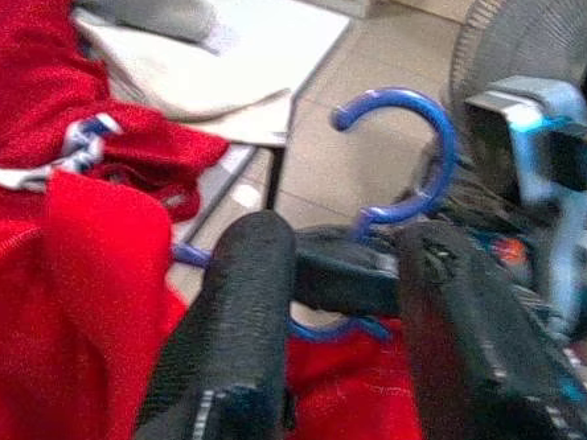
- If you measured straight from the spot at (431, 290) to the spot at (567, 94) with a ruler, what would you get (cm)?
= 15.2
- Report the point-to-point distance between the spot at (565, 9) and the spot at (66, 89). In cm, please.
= 62.1
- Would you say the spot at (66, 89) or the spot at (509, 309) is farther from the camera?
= spot at (66, 89)
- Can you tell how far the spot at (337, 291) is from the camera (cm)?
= 19.6
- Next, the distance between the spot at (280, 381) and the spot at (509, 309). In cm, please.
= 3.0
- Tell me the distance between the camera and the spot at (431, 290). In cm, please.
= 7.5
